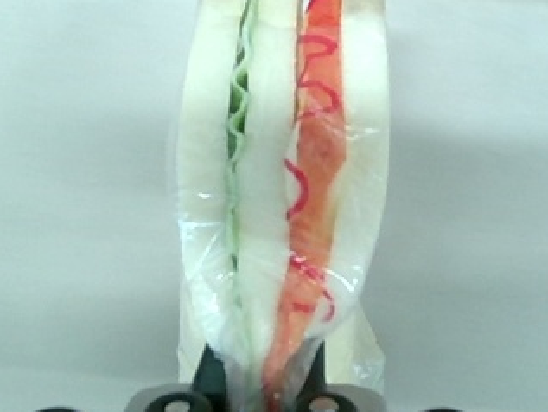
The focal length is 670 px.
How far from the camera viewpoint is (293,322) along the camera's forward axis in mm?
137

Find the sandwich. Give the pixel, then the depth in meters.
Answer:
(287, 236), 0.139 meters

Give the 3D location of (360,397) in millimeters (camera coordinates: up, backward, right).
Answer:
(-36, -132, 17)

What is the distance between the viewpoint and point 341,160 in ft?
0.45

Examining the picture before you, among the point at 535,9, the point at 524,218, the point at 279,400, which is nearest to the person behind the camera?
the point at 279,400

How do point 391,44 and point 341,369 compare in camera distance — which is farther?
point 391,44

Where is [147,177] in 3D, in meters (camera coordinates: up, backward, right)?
(0.011, -0.256, -0.047)

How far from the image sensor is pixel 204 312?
5.53 inches

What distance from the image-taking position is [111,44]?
24.2 cm

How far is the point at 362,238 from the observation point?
0.14 meters

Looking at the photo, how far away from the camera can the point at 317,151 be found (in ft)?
0.45

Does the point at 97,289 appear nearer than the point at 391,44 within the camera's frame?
No

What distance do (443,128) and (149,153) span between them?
0.11m

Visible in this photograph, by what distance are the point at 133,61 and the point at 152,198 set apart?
5.2 cm

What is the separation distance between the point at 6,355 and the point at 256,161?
0.18m

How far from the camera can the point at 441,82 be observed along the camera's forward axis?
9.62 inches

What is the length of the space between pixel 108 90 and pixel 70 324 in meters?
0.09

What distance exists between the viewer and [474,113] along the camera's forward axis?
24.7cm
